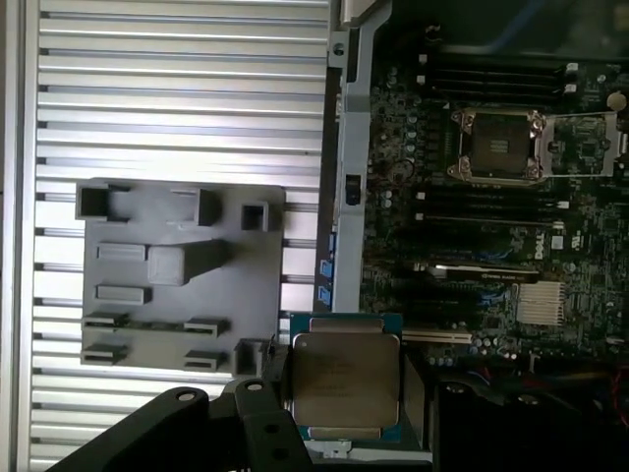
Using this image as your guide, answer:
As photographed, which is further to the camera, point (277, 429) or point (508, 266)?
point (508, 266)

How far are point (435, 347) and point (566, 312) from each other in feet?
0.470

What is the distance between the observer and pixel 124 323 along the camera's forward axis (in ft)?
1.385

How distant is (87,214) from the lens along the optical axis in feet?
1.291

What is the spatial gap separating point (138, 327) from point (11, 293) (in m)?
0.157

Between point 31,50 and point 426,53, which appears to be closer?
point 426,53

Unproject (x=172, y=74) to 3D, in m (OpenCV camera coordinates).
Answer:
(-0.156, -0.182, 0.422)

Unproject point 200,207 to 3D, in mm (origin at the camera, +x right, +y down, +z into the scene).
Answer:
(-115, -33, 387)

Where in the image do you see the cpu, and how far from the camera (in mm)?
(343, 379), 156 mm

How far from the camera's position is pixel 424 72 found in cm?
38.4

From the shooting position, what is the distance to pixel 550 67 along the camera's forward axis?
389 millimetres

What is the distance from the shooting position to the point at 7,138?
1.404ft

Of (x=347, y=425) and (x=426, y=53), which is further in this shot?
(x=426, y=53)

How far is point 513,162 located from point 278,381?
0.368 meters

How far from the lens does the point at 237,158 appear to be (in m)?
0.424

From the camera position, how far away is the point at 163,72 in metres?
0.422

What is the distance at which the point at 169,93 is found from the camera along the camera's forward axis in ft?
1.387

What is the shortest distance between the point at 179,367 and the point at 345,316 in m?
0.332
